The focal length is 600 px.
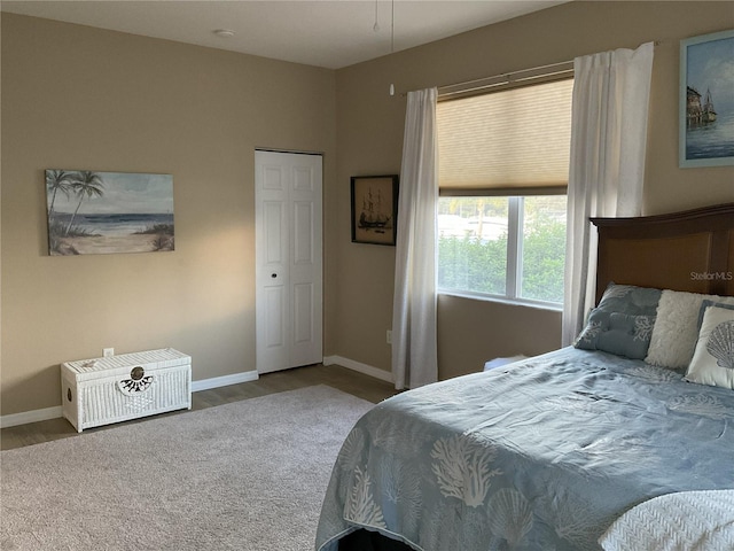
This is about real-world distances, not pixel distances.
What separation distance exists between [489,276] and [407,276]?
0.68 metres

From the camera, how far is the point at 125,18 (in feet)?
13.4

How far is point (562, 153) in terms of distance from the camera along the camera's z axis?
12.4ft

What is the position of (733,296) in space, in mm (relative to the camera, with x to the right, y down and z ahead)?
(1793, 104, 2922)

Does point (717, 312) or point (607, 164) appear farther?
point (607, 164)

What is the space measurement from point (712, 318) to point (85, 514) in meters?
3.09

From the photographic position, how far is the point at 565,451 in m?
1.84

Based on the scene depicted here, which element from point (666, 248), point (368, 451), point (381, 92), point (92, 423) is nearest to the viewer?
point (368, 451)

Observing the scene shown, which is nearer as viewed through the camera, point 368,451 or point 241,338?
point 368,451

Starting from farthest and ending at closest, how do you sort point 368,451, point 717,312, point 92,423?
point 92,423
point 717,312
point 368,451

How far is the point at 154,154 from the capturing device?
15.0 ft

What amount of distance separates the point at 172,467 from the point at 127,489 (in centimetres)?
31

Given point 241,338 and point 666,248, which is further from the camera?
point 241,338

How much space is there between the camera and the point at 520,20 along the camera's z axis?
13.0 ft

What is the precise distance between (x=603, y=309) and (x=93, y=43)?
12.6 ft

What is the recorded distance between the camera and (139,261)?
456cm

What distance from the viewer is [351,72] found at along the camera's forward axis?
537 centimetres

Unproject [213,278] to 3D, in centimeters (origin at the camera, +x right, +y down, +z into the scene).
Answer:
(-127, 2, 497)

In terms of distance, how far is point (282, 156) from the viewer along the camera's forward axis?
5.31m

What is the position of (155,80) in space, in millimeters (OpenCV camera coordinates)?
(-1612, -1481, 4551)

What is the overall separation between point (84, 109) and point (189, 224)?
3.63 ft

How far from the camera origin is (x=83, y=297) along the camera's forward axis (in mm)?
4328

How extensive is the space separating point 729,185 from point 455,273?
200 centimetres
